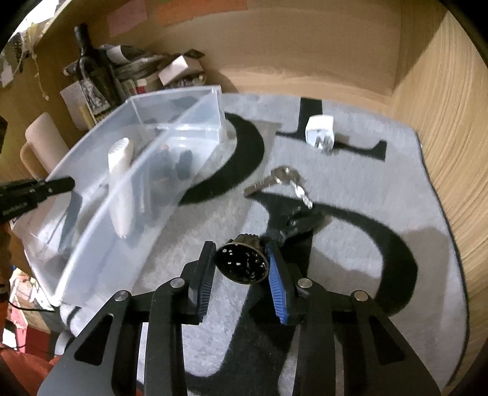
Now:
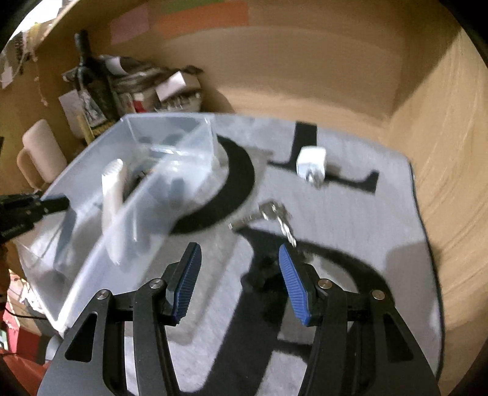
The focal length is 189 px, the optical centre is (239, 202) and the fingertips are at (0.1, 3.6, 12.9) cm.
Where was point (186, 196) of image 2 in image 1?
[195, 167]
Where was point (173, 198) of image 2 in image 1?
[181, 169]
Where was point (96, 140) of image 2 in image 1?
[99, 123]
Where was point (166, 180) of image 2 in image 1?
[174, 154]
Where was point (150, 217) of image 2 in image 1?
[158, 189]
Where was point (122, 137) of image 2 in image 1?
[126, 119]
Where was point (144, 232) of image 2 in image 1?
[152, 205]
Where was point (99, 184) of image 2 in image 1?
[105, 165]
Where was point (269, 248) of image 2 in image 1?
[285, 209]
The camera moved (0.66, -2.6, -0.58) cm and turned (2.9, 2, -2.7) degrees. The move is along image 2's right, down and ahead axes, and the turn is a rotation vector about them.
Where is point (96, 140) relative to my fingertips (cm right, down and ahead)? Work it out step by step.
Same point in image 1: (99, 123)
Lens distortion: too large to triangulate
Estimated depth ≈ 20.3 cm
Right of the camera ≈ -20.6 cm
Down from the camera ≈ -8.9 cm
From the fingertips = (right, down, depth) - fingertips = (-20.6, -8.9, 20.3) - (0.1, 3.6, 12.9) = (-20.7, -12.5, 7.4) cm
Is that point where the fingertips would close? no
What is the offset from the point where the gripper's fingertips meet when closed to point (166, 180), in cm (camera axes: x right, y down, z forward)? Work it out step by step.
Same point in image 1: (174, 154)
Lens distortion: too large to triangulate
Estimated depth ≈ 16.5 cm
Right of the camera ≈ -6.7 cm
Down from the camera ≈ -2.1 cm
From the fingertips = (right, down, depth) - fingertips = (-6.7, -2.1, 16.5) - (0.1, 3.6, 12.9) = (-6.8, -5.7, 3.6) cm
Is that point where the fingertips would close? no
